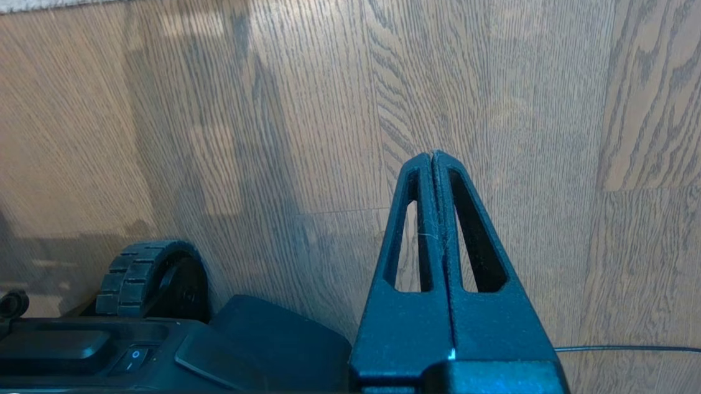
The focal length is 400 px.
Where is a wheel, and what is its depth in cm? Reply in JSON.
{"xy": [156, 277], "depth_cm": 45.7}
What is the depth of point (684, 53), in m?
0.41
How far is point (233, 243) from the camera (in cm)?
54.5
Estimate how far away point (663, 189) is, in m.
0.48
